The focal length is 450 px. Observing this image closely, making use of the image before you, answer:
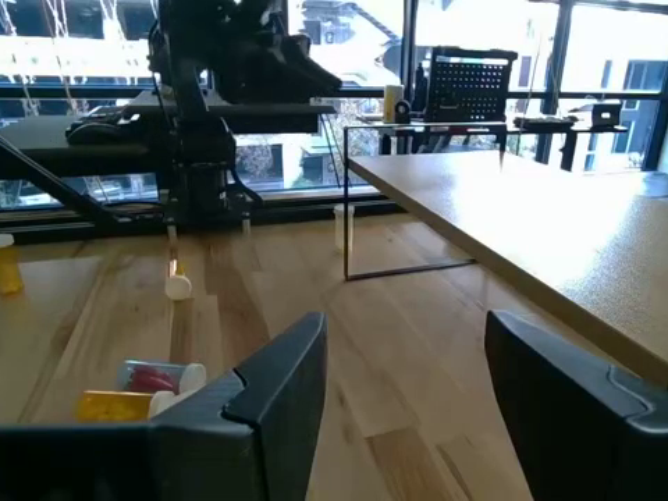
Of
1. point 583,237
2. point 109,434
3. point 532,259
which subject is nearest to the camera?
point 109,434

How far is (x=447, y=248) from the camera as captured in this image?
63.7 centimetres

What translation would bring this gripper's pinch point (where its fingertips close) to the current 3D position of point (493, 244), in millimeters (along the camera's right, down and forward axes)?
(72, -22, 145)

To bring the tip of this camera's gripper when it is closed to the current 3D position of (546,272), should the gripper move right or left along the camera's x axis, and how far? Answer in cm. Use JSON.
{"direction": "right", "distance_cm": 8.7}

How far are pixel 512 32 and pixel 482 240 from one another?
3.874 meters

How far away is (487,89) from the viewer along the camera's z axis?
224.2 centimetres

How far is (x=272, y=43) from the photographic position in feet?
1.746

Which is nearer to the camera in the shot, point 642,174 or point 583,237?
point 583,237

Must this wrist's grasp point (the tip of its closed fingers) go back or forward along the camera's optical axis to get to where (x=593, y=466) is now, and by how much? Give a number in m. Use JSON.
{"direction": "back", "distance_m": 0.045}

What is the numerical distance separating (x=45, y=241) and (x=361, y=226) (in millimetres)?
449

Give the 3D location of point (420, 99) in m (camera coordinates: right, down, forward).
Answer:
(0.462, -0.795, 2.341)

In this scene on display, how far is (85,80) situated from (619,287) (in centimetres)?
345.8

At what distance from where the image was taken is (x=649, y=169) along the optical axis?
14.503 ft

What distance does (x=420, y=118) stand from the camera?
2.384m

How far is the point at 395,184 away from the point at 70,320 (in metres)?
0.344

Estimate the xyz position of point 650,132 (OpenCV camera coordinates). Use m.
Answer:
(3.150, -1.171, 4.206)

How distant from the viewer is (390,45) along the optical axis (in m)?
3.330

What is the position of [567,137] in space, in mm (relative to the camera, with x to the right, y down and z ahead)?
(1511, -735, 2792)

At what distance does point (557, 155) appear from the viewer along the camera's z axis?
3310 millimetres

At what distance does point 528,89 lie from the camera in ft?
12.075

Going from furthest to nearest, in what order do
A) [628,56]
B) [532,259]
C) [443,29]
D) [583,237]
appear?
1. [628,56]
2. [443,29]
3. [583,237]
4. [532,259]

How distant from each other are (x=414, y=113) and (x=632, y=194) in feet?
7.247

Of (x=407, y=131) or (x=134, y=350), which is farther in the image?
(x=407, y=131)

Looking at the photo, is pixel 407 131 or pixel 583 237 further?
pixel 407 131

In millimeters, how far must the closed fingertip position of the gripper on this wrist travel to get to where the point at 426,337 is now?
333

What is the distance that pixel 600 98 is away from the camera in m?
3.952

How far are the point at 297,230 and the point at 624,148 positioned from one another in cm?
468.8
